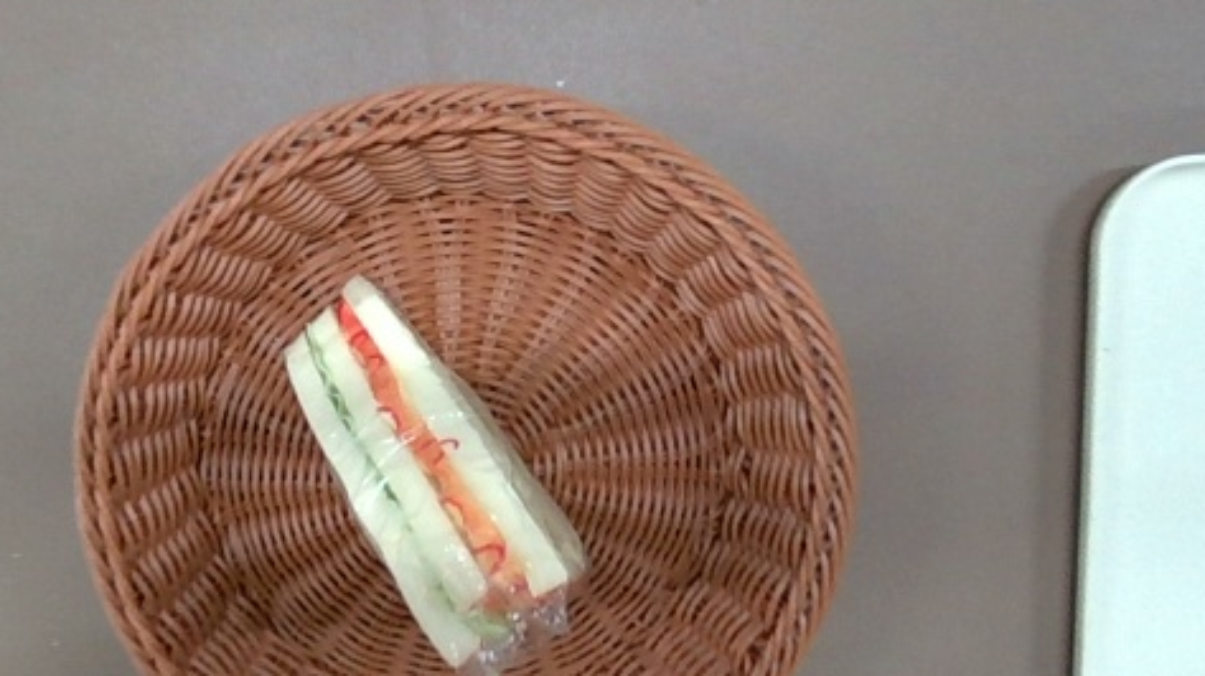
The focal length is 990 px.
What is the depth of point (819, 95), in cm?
39.1
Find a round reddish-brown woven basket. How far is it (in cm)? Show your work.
Location: (636, 326)
Opposite edges: (77, 459), (855, 459)
Size in pixels = 855 - 77 = 778 px
Real size ~ 28.8 cm
Distance from the camera = focal length * real size / size in pixels = 990 * 28.8 / 778 = 36.6 cm
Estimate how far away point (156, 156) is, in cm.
39.8
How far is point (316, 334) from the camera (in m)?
0.375
